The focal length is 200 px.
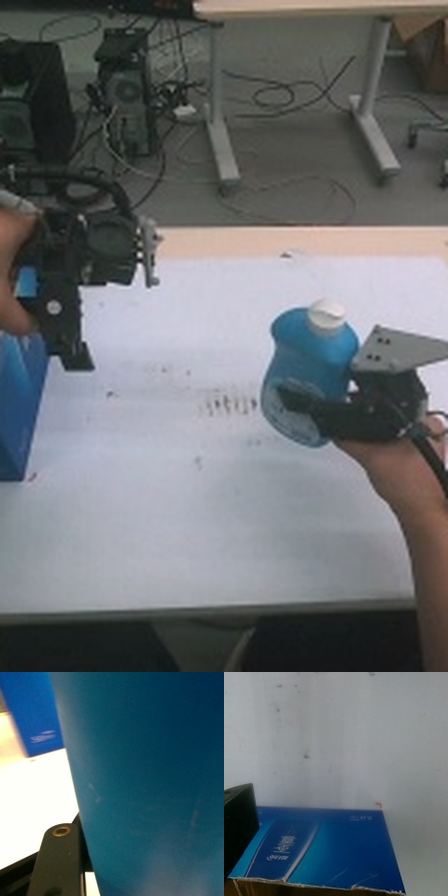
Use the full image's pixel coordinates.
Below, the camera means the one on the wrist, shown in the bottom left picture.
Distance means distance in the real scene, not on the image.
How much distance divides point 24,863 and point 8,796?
0.246m

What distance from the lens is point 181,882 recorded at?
6.3cm

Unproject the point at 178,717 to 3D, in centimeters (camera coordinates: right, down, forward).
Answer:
(1.2, -1.2, 3.5)

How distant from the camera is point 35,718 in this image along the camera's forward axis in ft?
1.107

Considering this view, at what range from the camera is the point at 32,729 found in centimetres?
34.5

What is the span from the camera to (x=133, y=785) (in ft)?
0.152

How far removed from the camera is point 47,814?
0.270 m

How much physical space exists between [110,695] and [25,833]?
246mm

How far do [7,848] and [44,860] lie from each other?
0.195 meters

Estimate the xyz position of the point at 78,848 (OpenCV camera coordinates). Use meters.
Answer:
(-0.011, 0.023, 0.075)

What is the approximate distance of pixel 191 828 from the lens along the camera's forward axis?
4.9cm

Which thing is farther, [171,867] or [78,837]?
[78,837]

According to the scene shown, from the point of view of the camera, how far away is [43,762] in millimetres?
358

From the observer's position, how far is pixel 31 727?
0.342 metres

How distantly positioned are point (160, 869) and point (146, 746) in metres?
0.041

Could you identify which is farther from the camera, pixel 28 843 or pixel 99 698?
pixel 28 843

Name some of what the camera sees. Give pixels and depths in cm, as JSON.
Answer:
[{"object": "bottle", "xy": [197, 779], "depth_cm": 4.1}]

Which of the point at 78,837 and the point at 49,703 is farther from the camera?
the point at 49,703
